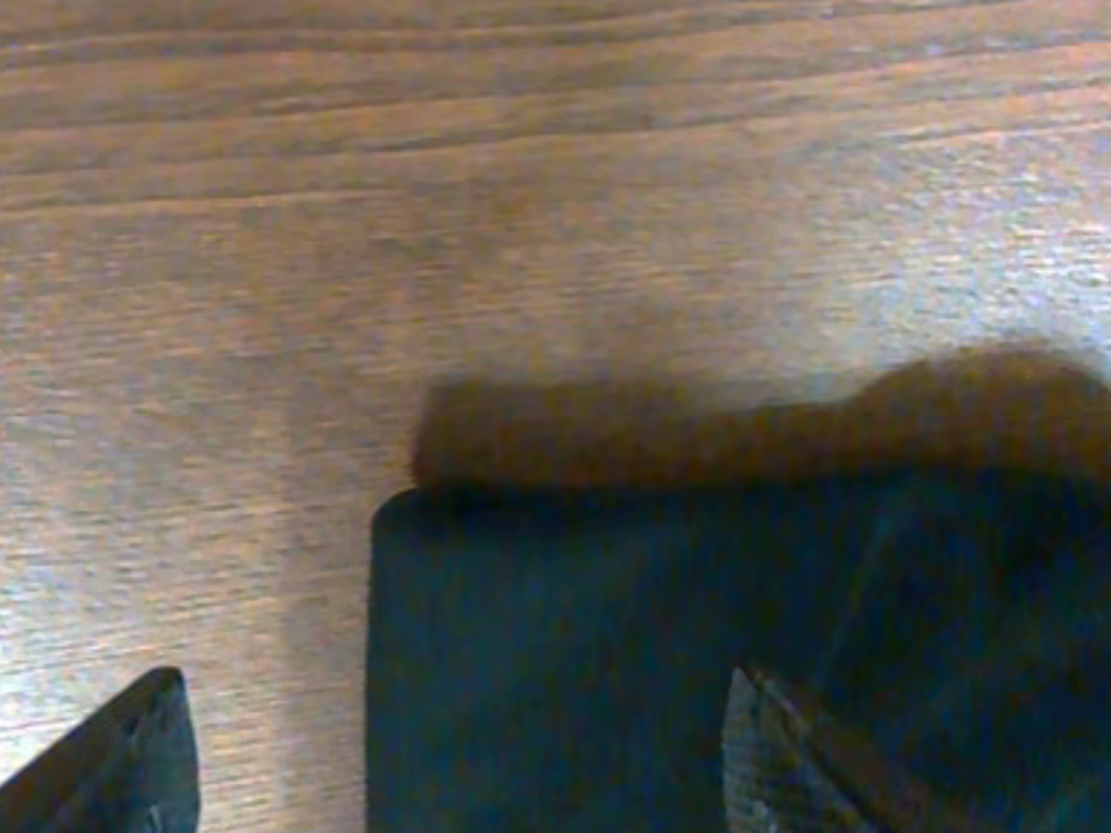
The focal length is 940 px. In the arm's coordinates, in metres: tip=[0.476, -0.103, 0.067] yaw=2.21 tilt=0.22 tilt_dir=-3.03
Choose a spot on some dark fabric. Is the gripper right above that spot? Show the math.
Dark fabric: pixel (1092, 644)
Where the gripper would land: (416, 461)
Gap right in the image ≈ 0.136 m
Gap up in the image ≈ -0.041 m
Image right, in the arm's axes = (cos(yaw), sin(yaw)) = (cos(2.21), sin(2.21)) = (-0.597, 0.803)
Image up, in the arm's axes = (-sin(yaw), cos(yaw)) = (-0.803, -0.597)
Move = gap right × image right + gap up × image up = 0.136 × (-0.597, 0.803) + (-0.041) × (-0.803, -0.597) = (-0.048, 0.134) m
Target = tip + move = (0.476, -0.103) + (-0.048, 0.134) = (0.428, 0.031) m
Distance to move = √((-0.048)² + 0.134²) = 0.142 m
Lined up (within 0.02 m)? 0.142 ≥ 0.02, so no
